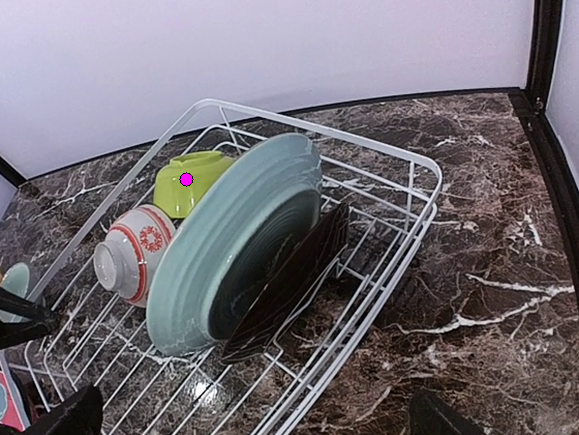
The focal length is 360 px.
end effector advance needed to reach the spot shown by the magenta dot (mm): 275
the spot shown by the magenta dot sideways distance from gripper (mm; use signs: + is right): -69
